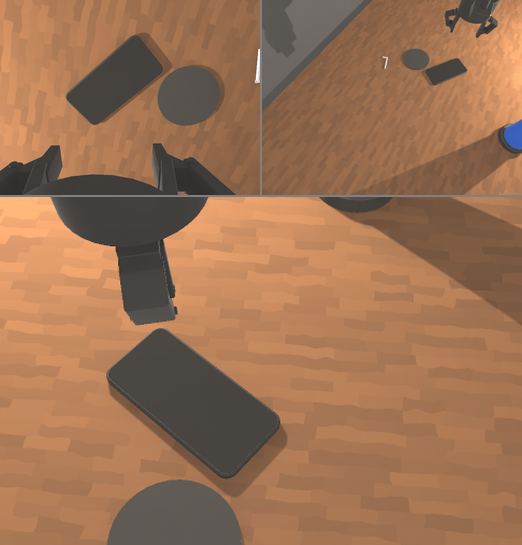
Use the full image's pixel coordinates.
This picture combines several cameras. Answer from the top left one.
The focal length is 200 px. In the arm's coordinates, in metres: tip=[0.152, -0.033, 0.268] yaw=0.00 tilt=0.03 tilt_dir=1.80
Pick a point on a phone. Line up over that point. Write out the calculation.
Phone: at (114, 80)
Going straight down, the gripper lands at: (114, 87)
Offset right in the picture ≈ 0.000 m
Offset up in the picture ≈ 0.010 m
Picture right, in the arm's axes = (cos(yaw), sin(yaw)) = (cos(0.00), sin(0.00)) = (1.000, 0.000)
Picture up, in the arm's axes = (-sin(yaw), cos(yaw)) = (0.000, 1.000)
Move = offset right * picture right + offset up * picture up = 0.000 * (1.000, 0.000) + 0.010 * (0.000, 1.000) = (0.000, 0.010) m
Goal = tip + move = (0.152, -0.033) + (0.000, 0.010) = (0.152, -0.023) m
Length of the move = sqrt(0.000^2 + 0.010^2) = 0.010 m
Already lined up (within 0.02 m)? 0.010 < 0.02, so yes
